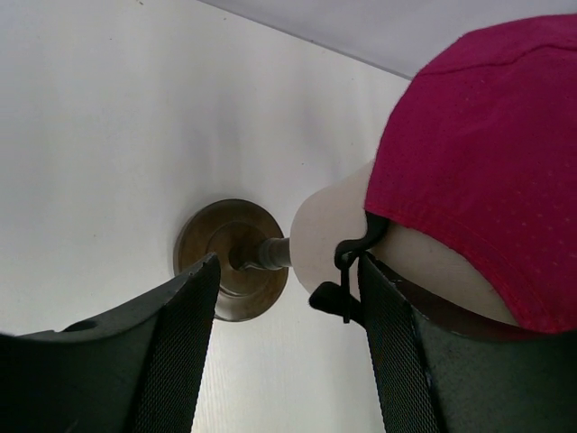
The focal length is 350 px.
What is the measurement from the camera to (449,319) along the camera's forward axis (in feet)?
0.26

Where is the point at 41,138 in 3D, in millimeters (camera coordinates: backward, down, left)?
(-363, -84, 261)

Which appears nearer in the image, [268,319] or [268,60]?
[268,319]

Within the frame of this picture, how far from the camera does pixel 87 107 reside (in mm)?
393

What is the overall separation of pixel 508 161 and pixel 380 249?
5.5cm

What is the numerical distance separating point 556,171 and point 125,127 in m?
0.42

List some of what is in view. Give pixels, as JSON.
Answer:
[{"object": "black strap buckle", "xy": [344, 283]}]

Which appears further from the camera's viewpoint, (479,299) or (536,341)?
(479,299)

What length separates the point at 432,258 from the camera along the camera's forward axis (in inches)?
4.89

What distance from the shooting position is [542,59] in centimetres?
11.4

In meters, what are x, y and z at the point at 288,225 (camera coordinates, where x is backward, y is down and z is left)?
(-0.521, 0.008, 0.004)

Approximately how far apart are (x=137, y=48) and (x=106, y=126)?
11.4 centimetres

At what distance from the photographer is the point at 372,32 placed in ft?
2.04

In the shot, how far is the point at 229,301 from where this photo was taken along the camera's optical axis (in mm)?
429

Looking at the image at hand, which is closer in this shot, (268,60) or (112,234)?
(112,234)

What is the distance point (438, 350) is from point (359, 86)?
0.67 meters

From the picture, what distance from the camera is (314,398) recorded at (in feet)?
1.64

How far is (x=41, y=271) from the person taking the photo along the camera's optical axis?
1.132 ft
